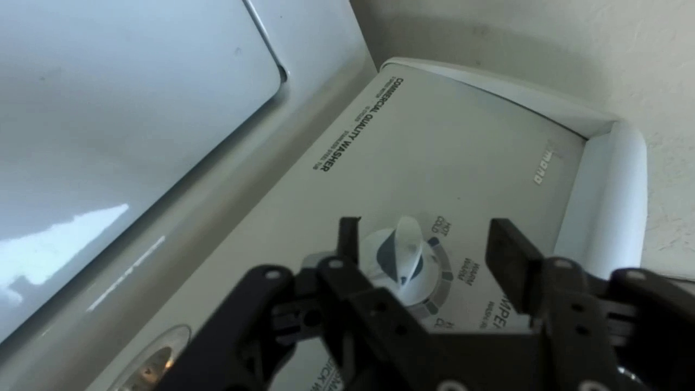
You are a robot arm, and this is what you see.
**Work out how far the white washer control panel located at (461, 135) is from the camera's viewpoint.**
0.244 metres

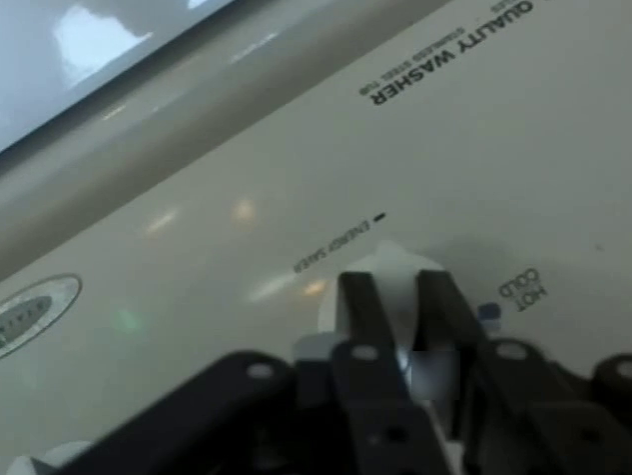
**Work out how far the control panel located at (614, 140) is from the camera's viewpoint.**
0.203 metres

